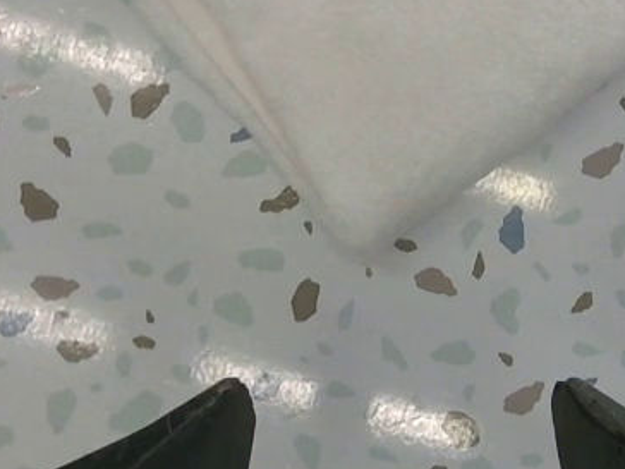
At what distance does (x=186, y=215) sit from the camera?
12.71 inches

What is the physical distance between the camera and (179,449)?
0.335 feet

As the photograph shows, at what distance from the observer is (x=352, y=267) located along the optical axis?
0.32 meters

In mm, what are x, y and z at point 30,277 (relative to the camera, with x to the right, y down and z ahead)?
(-128, 21, 329)

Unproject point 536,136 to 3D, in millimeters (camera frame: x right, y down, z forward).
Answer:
(96, -42, 286)

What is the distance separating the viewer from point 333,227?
0.28 m

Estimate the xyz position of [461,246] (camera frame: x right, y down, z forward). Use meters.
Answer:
(0.070, 0.006, 0.314)

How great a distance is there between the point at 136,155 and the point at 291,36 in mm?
90

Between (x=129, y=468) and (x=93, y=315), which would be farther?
(x=93, y=315)

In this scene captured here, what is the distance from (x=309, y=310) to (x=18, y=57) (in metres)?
0.17

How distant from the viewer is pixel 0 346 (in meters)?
0.33

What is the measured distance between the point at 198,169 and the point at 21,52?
0.298ft

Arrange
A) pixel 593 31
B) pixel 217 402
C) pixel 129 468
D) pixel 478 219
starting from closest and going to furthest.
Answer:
pixel 129 468, pixel 217 402, pixel 593 31, pixel 478 219

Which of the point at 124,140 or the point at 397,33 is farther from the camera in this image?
the point at 124,140

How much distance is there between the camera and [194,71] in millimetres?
312

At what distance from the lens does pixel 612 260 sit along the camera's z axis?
30.9cm

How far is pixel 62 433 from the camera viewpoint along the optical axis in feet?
1.09

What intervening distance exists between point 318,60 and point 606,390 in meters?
0.20

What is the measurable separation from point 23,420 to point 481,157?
245 mm

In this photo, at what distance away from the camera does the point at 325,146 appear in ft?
0.92

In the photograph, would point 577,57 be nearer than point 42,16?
Yes

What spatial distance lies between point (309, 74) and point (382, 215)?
0.212 ft

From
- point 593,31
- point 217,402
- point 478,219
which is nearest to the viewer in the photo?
point 217,402
